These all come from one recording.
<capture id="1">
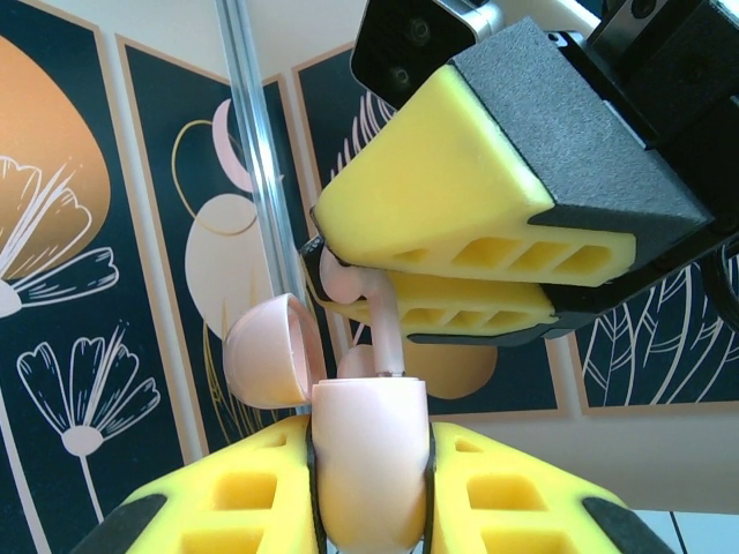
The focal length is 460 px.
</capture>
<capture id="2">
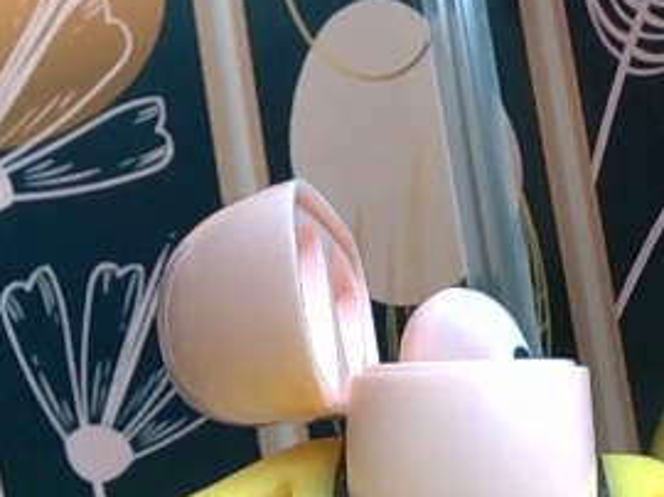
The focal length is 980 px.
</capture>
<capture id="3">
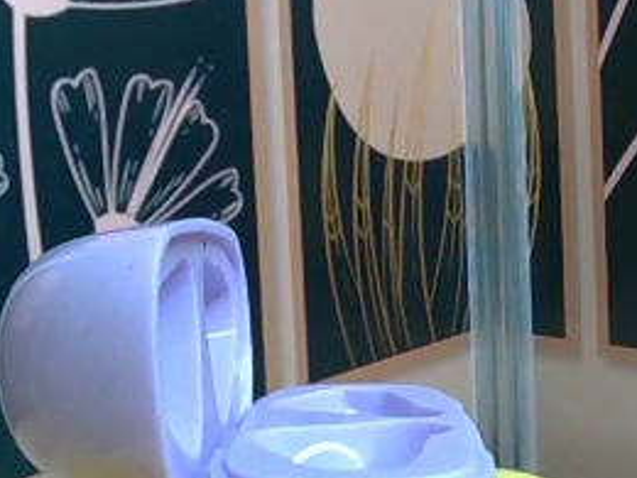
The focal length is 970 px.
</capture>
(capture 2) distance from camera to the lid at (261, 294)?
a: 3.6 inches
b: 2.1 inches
a

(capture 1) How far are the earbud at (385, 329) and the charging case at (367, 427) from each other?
1.0 inches.

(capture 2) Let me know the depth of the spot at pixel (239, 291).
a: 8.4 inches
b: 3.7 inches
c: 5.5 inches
b

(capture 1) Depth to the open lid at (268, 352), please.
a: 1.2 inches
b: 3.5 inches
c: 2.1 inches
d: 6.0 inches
b

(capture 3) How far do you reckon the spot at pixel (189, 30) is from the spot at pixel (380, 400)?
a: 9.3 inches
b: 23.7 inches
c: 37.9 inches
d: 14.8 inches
b

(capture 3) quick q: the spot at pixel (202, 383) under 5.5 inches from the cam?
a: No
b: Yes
b

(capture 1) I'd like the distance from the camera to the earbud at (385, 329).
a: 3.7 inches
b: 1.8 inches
a

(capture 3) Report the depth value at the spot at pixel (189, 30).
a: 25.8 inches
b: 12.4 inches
a

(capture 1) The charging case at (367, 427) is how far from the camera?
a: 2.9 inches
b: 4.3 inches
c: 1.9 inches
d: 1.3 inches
a

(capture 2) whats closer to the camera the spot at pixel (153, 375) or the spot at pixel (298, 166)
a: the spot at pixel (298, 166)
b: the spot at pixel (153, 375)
b

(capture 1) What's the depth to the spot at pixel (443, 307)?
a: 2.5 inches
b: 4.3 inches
b

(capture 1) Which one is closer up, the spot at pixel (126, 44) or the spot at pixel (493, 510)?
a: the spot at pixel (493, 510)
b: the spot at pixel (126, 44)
a

